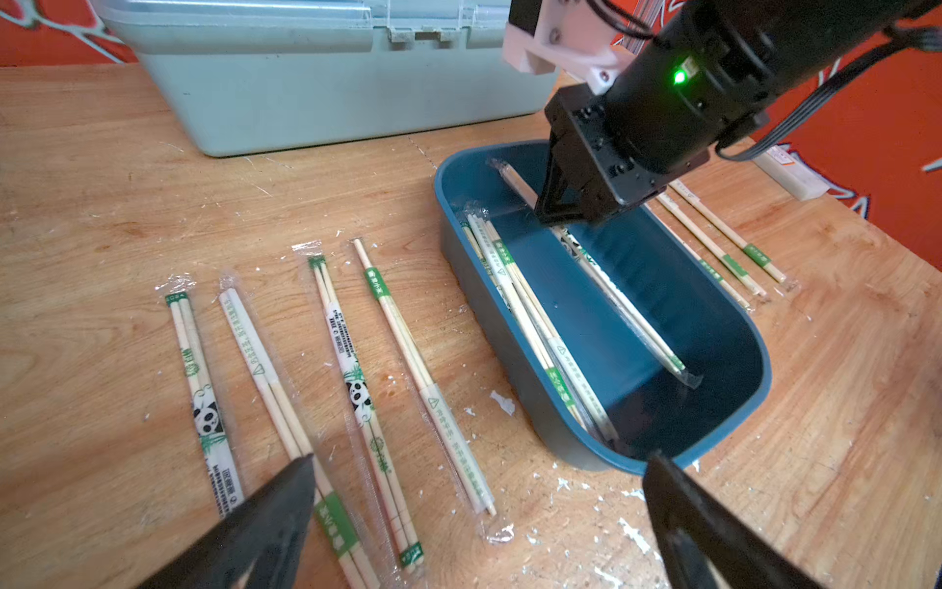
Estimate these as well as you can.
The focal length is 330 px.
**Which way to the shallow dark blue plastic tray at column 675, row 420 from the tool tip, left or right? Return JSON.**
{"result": "right"}

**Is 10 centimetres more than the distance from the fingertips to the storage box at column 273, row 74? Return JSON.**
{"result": false}

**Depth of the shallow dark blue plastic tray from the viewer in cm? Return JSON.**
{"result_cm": 23.0}

